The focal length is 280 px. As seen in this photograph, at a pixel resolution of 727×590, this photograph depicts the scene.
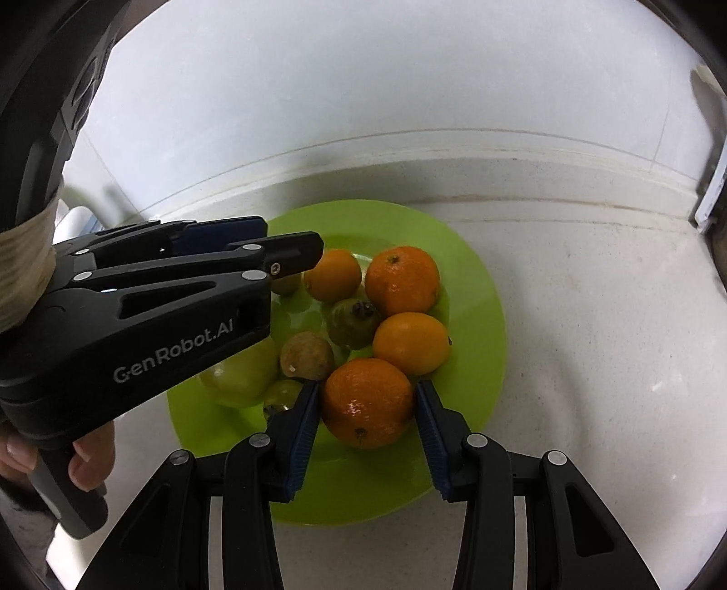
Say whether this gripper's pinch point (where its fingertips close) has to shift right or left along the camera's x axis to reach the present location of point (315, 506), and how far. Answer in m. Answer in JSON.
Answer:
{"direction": "left", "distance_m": 0.025}

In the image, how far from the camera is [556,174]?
0.18 metres

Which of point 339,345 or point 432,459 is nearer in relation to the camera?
point 432,459

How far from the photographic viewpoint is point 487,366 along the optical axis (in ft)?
0.42

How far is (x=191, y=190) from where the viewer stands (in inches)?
8.68

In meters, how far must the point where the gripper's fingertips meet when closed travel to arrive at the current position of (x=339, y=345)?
0.03

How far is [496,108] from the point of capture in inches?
6.23

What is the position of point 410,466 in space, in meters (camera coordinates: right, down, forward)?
(0.020, 0.070, 0.112)

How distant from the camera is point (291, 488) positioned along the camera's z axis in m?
0.06

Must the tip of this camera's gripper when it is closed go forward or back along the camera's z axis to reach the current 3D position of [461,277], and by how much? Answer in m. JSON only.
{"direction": "forward", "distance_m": 0.029}

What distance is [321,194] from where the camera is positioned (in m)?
0.22

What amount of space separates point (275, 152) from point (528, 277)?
8.71 inches

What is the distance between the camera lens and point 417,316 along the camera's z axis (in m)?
0.13

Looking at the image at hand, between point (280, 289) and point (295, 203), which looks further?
point (295, 203)

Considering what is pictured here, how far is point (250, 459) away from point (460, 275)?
14.3cm

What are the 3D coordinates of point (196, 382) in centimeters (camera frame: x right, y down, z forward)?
(-11.3, 4.7, 15.7)

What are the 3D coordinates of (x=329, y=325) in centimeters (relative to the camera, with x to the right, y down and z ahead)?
(-2.0, 0.7, 14.8)

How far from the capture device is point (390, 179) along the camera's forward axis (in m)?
0.21

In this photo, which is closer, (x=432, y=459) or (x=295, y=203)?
(x=432, y=459)

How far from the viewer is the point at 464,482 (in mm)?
62

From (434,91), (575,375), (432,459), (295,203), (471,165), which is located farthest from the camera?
(295,203)

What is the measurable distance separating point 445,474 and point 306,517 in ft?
0.26

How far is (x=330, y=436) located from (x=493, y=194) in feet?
0.74

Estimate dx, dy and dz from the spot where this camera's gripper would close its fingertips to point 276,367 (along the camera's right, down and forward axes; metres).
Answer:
(-0.048, -0.007, 0.010)

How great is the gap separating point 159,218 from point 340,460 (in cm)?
30.7

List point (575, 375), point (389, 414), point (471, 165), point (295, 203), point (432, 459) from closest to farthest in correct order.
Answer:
point (432, 459), point (389, 414), point (575, 375), point (471, 165), point (295, 203)

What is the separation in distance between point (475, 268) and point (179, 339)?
0.15m
